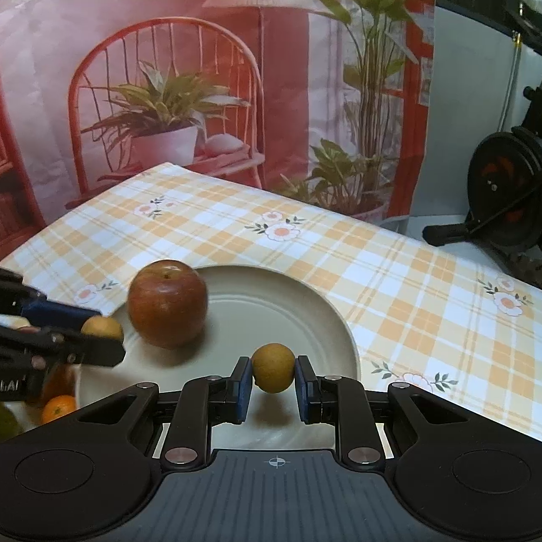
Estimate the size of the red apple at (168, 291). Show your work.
True size: about 6.4 cm
Opposite edges: (160, 347), (174, 260)
Apparent size = sqrt((174 - 160)^2 + (347 - 260)^2) = 88 px
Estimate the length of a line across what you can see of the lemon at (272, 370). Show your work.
True size: about 2.4 cm
Opposite edges: (272, 343), (272, 392)
Apparent size = 392 - 343 = 49 px
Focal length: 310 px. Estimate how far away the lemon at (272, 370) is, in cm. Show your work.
Depth = focal length * true size / apparent size = 310 * 2.4 / 49 = 15.2 cm
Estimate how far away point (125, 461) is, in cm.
5.0
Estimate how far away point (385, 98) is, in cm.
64.9
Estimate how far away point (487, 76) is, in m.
0.853
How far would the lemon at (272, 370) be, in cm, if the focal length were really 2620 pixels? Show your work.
Depth = focal length * true size / apparent size = 2620 * 2.4 / 49 = 128.3 cm
